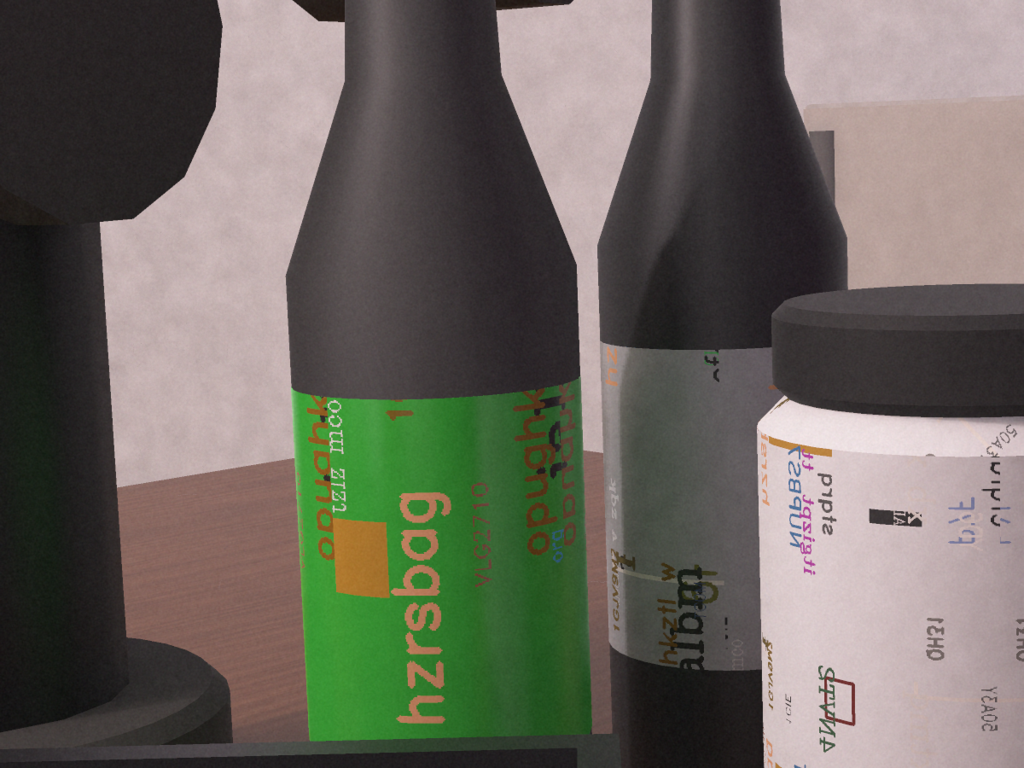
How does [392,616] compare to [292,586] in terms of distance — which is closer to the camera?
[392,616]

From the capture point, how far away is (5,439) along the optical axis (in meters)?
0.420

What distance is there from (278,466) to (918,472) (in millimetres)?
738

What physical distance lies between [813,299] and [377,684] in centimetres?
12.3

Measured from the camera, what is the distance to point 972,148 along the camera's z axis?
2042mm

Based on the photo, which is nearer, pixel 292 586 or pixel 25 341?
pixel 25 341

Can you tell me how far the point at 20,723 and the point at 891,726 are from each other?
22.6 cm

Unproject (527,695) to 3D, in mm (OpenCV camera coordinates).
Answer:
(3, 62, 373)

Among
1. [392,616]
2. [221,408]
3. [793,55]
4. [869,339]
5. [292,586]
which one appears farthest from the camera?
[221,408]

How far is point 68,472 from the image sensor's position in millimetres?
432

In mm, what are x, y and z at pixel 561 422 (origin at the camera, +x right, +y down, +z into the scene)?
(10, 8, 375)

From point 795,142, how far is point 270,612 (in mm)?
314

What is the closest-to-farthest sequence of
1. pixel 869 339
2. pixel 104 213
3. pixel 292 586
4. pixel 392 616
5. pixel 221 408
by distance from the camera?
pixel 869 339 → pixel 392 616 → pixel 104 213 → pixel 292 586 → pixel 221 408

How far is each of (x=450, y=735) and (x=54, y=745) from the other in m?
0.101

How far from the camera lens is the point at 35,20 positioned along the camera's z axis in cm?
39.9

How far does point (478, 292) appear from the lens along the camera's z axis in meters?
0.360

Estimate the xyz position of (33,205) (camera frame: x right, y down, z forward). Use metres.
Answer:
(-0.102, -0.038, 0.400)

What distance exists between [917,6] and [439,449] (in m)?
2.161

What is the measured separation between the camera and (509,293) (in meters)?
0.363

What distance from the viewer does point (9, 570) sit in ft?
1.390

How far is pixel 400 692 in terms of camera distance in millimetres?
369

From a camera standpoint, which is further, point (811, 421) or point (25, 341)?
point (25, 341)

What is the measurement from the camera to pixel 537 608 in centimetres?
37.3
